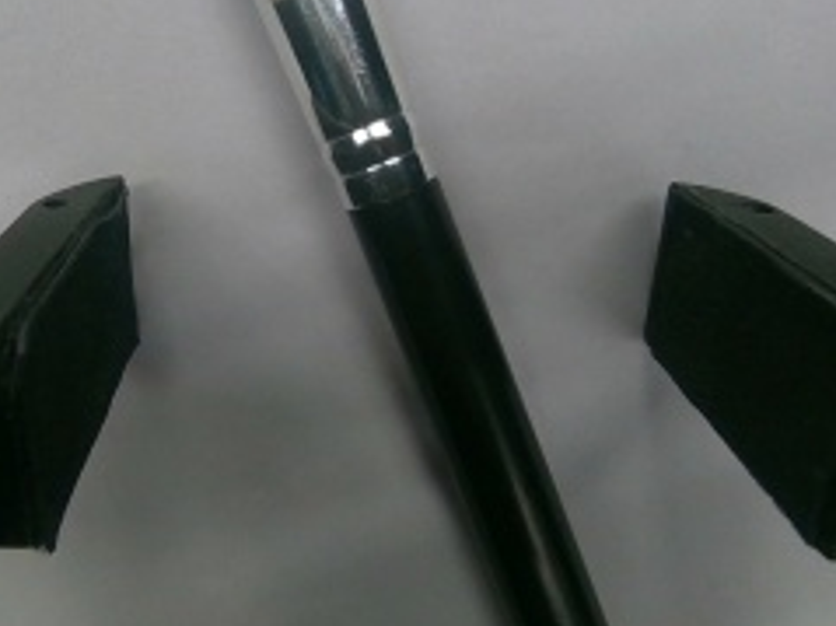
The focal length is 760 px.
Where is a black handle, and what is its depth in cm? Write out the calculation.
Position in the image: (407, 232)
Edge pixels: (441, 441), (523, 410)
Apparent span = √((523 − 441)² + (441 − 410)²) = 88 px
Real span ≈ 1.1 cm
Distance = focal length × real span ÷ apparent span = 760 × 1.1 ÷ 88 = 9.5 cm
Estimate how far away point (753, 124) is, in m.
0.10
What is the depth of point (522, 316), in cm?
10.5
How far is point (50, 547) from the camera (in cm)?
6.8
